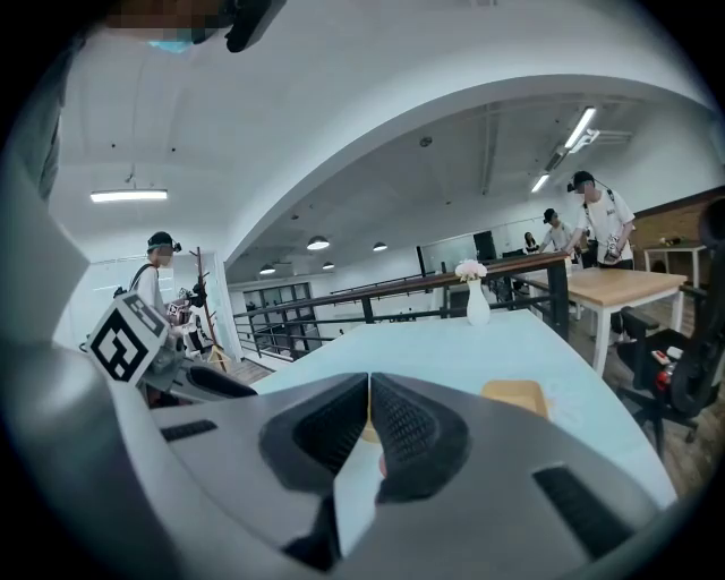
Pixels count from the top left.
- Give me the range from the camera to pixel (433, 360). Report lengths in feet.
- 1.6 feet
- Which one is farther, camera-wise: pixel (242, 229) or pixel (306, 182)?
- pixel (242, 229)
- Which is nearest the camera out of pixel (273, 189) and pixel (377, 326)?
- pixel (377, 326)
- What's the distance from my viewpoint to pixel (249, 363)? Report lengths in feet.
- 9.2 feet
